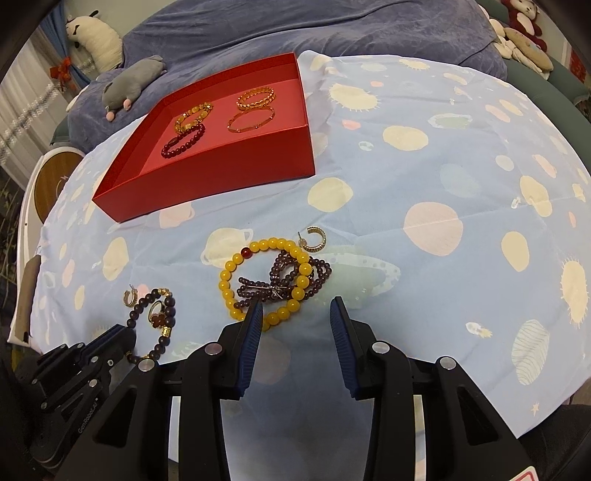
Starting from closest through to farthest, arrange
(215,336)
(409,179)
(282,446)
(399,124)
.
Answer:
(282,446), (215,336), (409,179), (399,124)

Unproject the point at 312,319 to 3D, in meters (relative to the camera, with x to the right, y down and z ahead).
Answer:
(0.009, 0.041, 0.131)

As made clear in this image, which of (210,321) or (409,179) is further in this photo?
(409,179)

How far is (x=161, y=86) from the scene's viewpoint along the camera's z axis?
0.69 metres

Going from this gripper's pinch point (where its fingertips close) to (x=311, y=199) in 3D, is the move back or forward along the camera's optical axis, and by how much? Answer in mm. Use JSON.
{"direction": "forward", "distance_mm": 41}

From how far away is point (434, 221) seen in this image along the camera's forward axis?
0.468ft

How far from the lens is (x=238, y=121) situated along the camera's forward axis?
0.25 meters

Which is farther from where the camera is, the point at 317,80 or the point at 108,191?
the point at 317,80

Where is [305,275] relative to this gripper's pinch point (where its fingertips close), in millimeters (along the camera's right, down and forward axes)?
(4, -21, 3)

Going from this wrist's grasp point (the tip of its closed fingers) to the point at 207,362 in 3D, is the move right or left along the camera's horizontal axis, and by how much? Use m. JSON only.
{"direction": "left", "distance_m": 0.032}

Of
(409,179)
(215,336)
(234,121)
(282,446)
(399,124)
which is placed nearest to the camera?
(282,446)

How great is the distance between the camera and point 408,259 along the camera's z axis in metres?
0.14

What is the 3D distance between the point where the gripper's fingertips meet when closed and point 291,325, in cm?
1.0

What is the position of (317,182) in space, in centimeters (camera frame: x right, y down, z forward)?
(1.6, -5.3, 17.7)

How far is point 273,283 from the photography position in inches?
5.37

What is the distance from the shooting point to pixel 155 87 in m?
0.70

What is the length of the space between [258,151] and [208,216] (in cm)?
7.0

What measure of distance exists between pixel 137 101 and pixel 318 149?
1.09 meters

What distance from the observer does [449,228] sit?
0.451ft

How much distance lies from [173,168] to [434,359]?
0.23 m

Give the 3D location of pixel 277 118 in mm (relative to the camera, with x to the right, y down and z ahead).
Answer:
(-23, -152, 235)

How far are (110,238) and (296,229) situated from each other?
0.23 m

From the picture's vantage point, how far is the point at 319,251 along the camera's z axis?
150 mm

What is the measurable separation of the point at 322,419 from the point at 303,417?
0.01 metres

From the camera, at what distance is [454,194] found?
0.15 meters

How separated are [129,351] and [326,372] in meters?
0.16

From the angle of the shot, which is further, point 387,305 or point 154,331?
point 154,331
